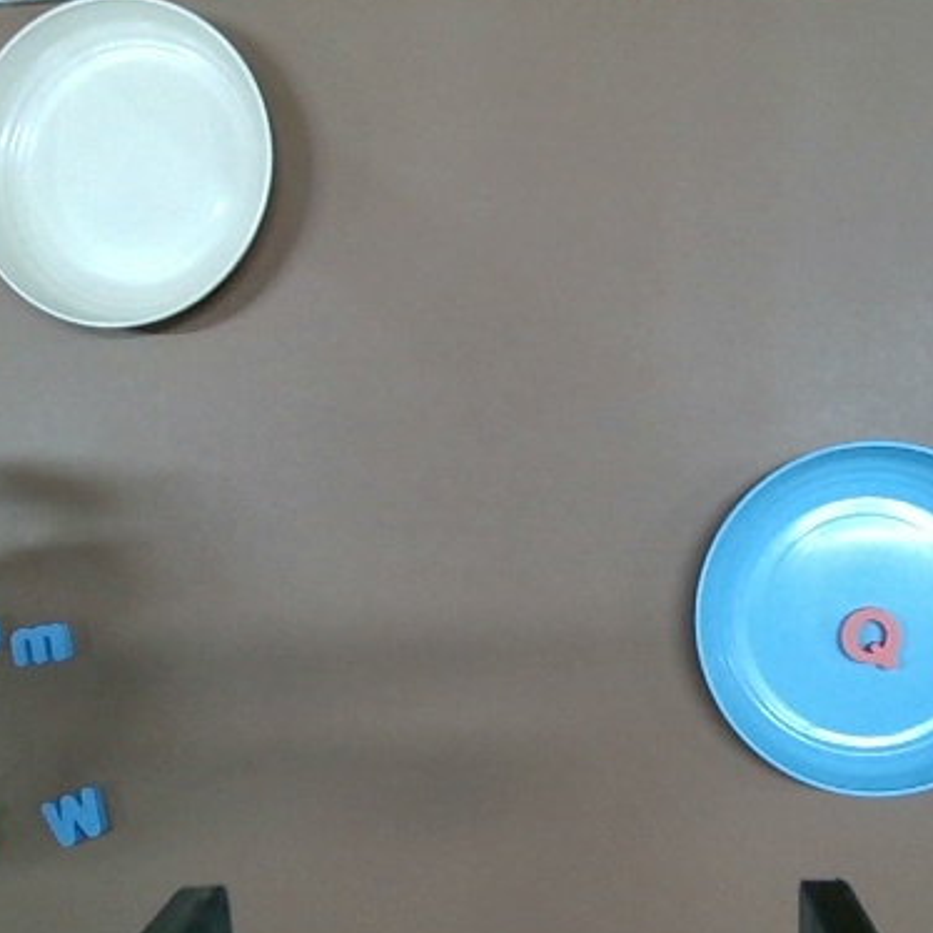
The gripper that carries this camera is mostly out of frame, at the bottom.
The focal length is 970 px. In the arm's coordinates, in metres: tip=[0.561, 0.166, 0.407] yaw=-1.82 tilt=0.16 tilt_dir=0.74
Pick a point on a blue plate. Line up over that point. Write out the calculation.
Blue plate: at (879, 589)
Going straight down, the gripper lands at: (653, 626)
Error right in the image ≈ 0.130 m
Error up in the image ≈ 0.022 m
Image right, in the arm's axes = (cos(yaw), sin(yaw)) = (cos(-1.82), sin(-1.82)) = (-0.247, -0.969)
Image up, in the arm's axes = (-sin(yaw), cos(yaw)) = (0.969, -0.247)
Move = error right * image right + error up * image up = 0.130 * (-0.247, -0.969) + 0.022 * (0.969, -0.247) = (-0.011, -0.131) m
New position = tip + move = (0.561, 0.166) + (-0.011, -0.131) = (0.550, 0.035) m
Distance to move = sqrt((-0.011)^2 + (-0.131)^2) = 0.131 m
Already lined up (within 0.02 m)? 0.131 >= 0.02, so no
